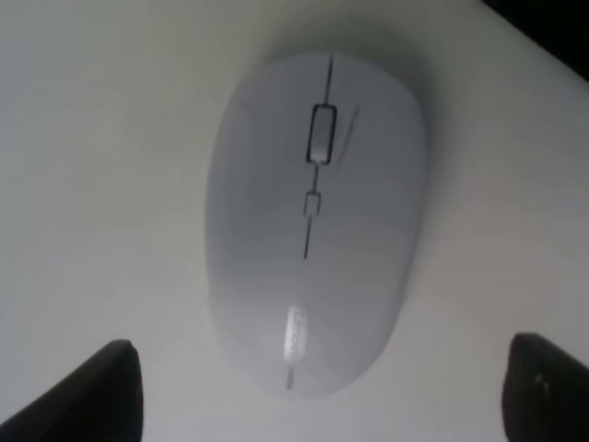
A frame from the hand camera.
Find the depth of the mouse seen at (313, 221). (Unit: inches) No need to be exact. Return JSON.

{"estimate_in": 6}

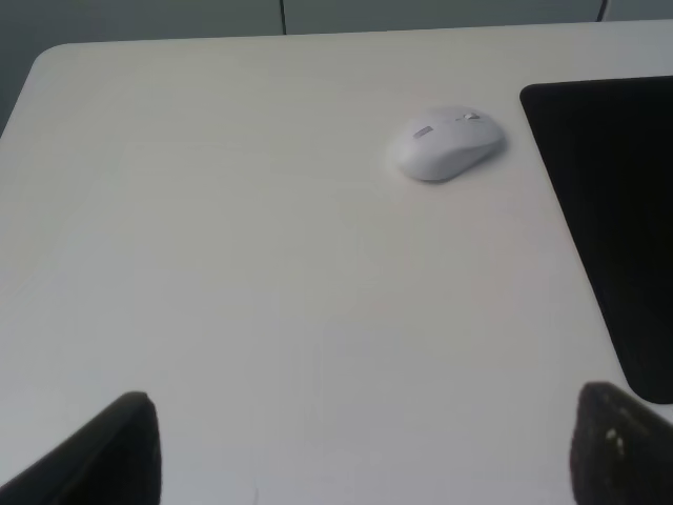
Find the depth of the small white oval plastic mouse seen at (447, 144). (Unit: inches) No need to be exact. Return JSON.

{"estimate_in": 21}

